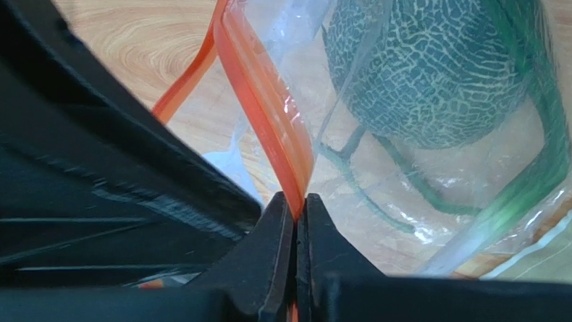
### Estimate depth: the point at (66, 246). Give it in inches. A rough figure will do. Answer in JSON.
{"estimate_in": 5}

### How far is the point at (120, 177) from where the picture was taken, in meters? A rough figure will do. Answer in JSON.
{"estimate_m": 0.11}

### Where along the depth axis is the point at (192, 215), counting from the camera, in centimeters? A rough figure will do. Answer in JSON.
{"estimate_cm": 13}

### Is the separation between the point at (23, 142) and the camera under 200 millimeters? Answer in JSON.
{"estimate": true}

